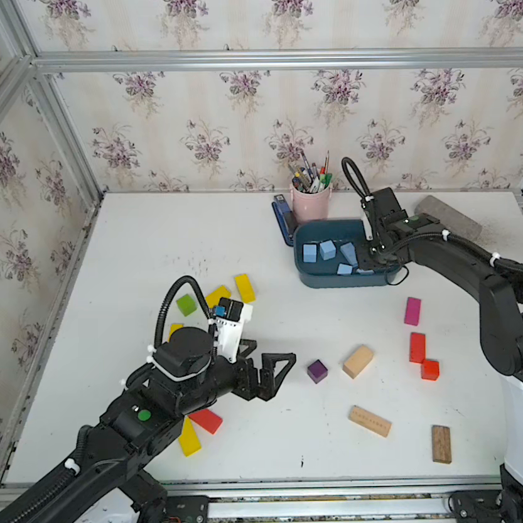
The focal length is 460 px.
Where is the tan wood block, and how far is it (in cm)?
(363, 354), 91.9 cm
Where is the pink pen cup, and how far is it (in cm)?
(306, 207), 113.2 cm
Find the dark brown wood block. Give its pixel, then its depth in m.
(441, 435), 0.826 m
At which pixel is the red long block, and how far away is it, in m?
(417, 339), 0.953 m
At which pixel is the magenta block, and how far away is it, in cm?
(412, 307), 99.4 cm
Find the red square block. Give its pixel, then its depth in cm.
(430, 369), 90.2 cm
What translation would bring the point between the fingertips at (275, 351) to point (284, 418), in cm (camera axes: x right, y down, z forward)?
1.3, 14.7, 8.9
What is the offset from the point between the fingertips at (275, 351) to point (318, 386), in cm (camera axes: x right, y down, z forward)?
7.7, 9.8, 12.2
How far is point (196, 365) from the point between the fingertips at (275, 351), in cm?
20.5
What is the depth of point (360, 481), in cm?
80.6
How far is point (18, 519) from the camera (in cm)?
44.8
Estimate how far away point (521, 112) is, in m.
1.102
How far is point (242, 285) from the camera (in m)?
1.028
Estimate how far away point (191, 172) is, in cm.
120.2
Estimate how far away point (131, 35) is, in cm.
94.3
